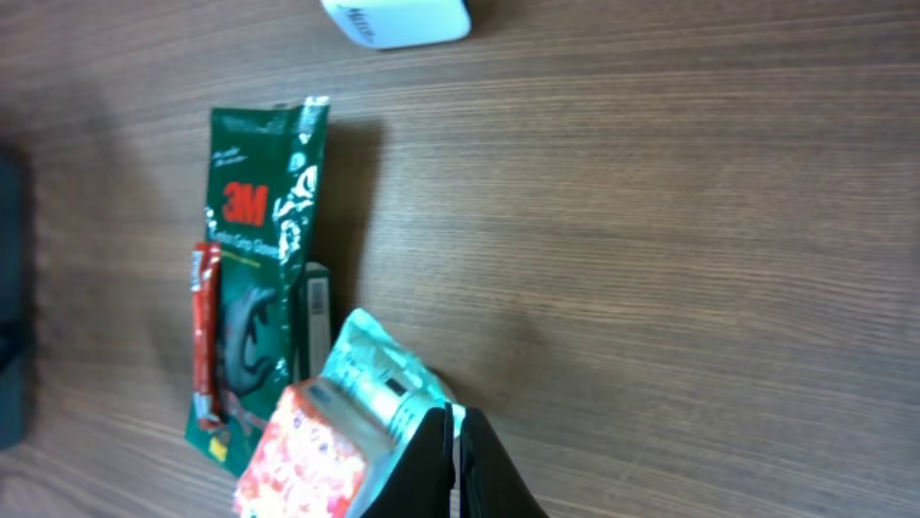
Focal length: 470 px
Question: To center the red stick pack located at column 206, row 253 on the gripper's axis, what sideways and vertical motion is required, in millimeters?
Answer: left: 201mm and down: 80mm

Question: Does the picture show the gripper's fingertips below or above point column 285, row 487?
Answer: above

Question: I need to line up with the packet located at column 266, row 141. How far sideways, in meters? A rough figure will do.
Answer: left: 0.14m

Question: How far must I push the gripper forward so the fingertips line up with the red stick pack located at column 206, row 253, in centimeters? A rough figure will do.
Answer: 27cm

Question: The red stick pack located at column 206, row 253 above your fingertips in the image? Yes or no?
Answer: yes

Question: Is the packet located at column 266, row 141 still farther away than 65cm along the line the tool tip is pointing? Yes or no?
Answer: no

